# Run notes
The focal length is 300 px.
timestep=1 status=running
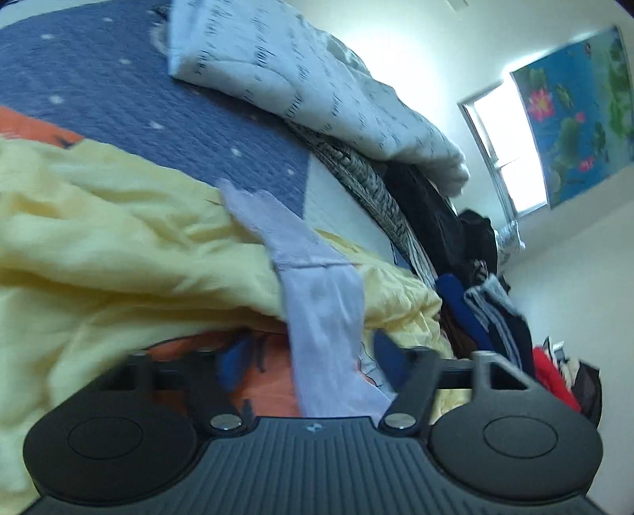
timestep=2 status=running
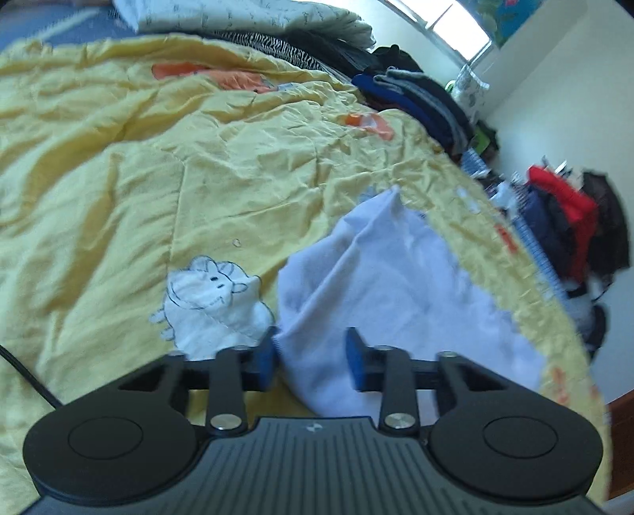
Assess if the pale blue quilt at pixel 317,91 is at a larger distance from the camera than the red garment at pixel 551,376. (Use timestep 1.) no
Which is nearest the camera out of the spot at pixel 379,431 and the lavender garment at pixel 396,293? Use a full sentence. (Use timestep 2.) Depth-wise, of the spot at pixel 379,431 and the lavender garment at pixel 396,293, the nearer is the spot at pixel 379,431.
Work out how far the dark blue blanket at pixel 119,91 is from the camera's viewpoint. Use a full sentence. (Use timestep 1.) Seen from the camera, the dark blue blanket at pixel 119,91 lies at a depth of 16.4 cm.
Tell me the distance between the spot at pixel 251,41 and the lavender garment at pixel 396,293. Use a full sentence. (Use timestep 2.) A string stretched from the spot at pixel 251,41 to the lavender garment at pixel 396,293 would measure 65.9 cm.
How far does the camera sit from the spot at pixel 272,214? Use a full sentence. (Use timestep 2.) The range from the camera to the spot at pixel 272,214 is 20.4 cm.
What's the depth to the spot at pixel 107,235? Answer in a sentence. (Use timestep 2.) The distance between the camera and the spot at pixel 107,235 comes out to 13.4 cm.
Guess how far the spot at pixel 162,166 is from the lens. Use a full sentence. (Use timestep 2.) From the lens, the spot at pixel 162,166 is about 17.6 cm away.
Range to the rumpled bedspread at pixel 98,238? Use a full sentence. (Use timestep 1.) The rumpled bedspread at pixel 98,238 has a depth from the camera of 8.1 cm.
